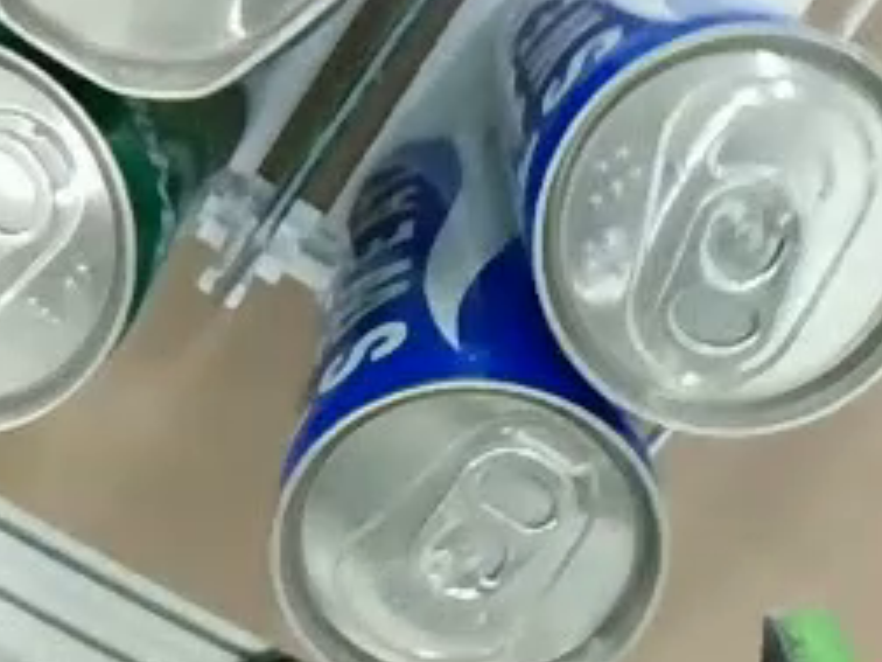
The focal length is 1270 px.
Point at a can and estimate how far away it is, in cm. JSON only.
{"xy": [470, 541], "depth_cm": 16.1}
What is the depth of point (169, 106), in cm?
16.6
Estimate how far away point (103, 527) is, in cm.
31.6
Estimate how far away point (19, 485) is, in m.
0.311
